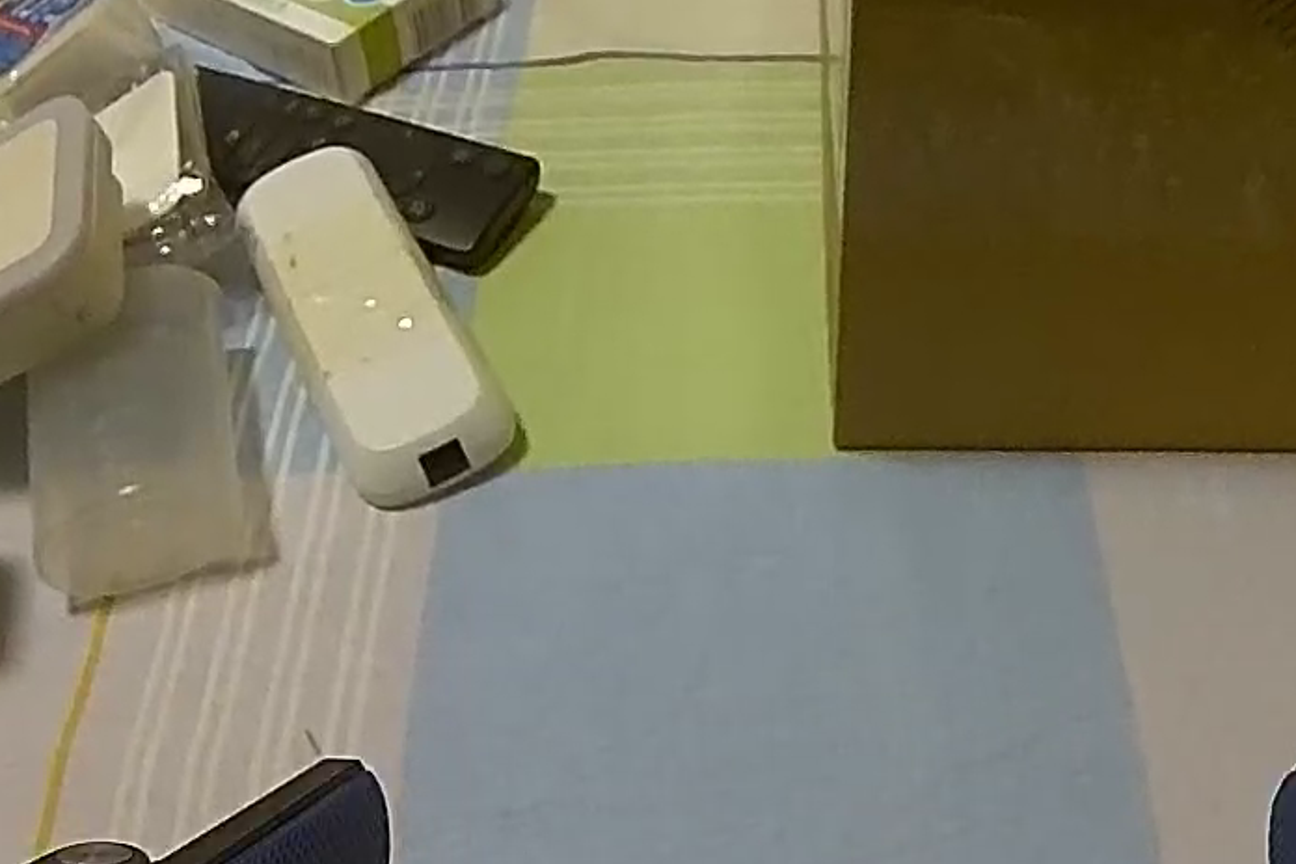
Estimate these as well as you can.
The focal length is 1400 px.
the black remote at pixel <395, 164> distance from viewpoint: 36.7 centimetres.
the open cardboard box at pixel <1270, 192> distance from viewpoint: 26.3 centimetres.
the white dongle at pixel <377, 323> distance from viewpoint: 31.6 centimetres.
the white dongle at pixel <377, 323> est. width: 3.9 centimetres.
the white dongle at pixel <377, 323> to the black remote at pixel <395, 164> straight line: 7.2 centimetres.
